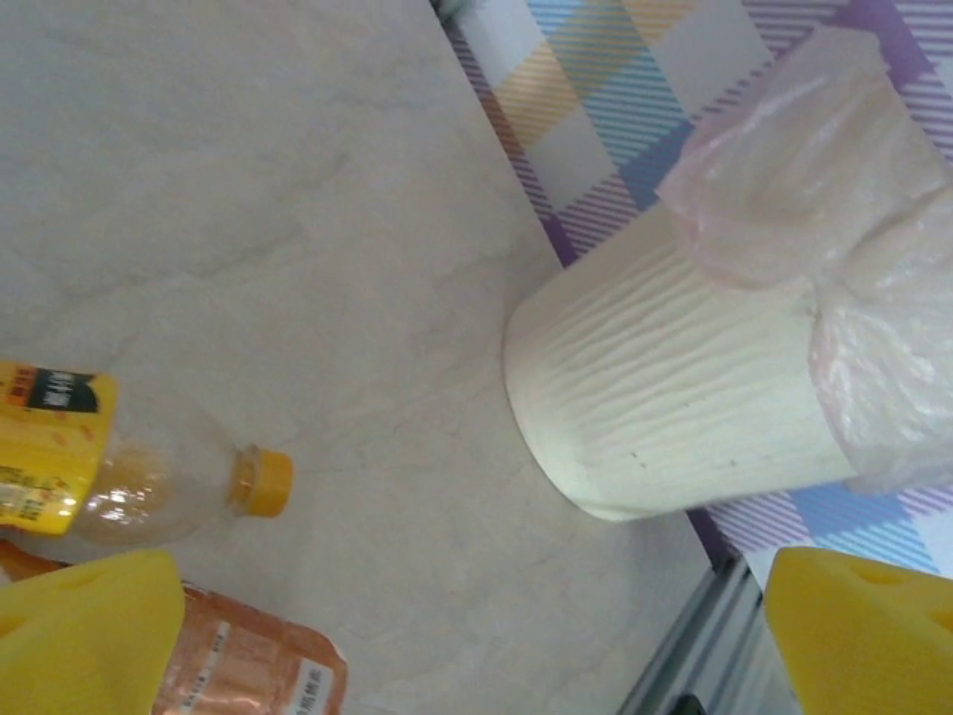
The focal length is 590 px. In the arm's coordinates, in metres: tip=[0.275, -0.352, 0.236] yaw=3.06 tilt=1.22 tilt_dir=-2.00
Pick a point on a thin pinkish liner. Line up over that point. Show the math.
Thin pinkish liner: pixel (834, 179)
Where the gripper would land: (86, 699)
Error right in the picture ≈ 0.194 m
Error up in the picture ≈ 0.218 m
Picture right, in the arm's axes = (cos(yaw), sin(yaw)) = (cos(3.06), sin(3.06)) = (-0.997, 0.082)
Picture up, in the arm's axes = (-sin(yaw), cos(yaw)) = (-0.082, -0.997)
Move = error right × picture right + error up × picture up = 0.194 × (-0.997, 0.082) + 0.218 × (-0.082, -0.997) = (-0.211, -0.201) m
New position = tip + move = (0.275, -0.352) + (-0.211, -0.201) = (0.064, -0.553) m
Distance to move = √((-0.211)² + (-0.201)²) = 0.291 m
Already lined up (within 0.02 m)? 0.291 ≥ 0.02, so no
